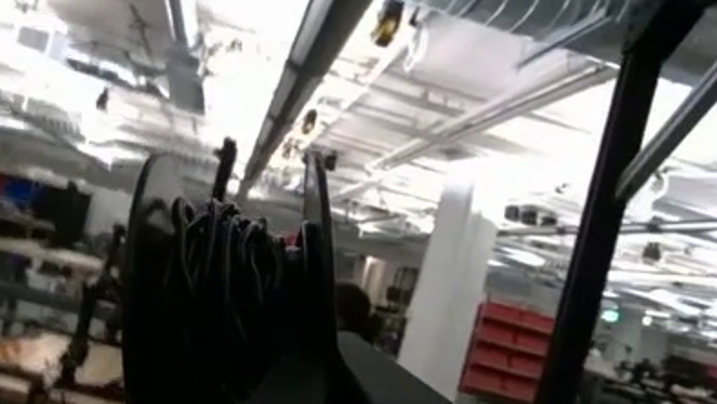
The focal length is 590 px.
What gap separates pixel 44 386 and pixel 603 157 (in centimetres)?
192.8

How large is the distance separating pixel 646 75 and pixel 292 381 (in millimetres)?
766

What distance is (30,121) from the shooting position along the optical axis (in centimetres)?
507.3

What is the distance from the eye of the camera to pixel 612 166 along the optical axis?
0.739 meters

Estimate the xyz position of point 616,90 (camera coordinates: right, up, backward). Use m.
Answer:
(0.302, 0.130, -0.764)

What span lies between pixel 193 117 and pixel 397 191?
6.690ft

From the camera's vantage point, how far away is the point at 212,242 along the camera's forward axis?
111 mm

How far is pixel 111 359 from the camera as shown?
2.340m

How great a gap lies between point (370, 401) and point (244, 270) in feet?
0.144

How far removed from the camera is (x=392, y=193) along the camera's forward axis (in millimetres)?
5798

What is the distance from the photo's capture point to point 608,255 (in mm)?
725

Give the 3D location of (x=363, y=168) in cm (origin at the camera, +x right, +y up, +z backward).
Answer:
(2.2, 31.0, -572.2)

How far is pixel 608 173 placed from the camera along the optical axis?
0.738m

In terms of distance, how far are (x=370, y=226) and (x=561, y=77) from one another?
2575 millimetres

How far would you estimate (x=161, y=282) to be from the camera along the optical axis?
0.345 ft

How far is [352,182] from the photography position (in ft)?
18.740

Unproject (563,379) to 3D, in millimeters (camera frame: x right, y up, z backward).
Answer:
(234, -206, -701)
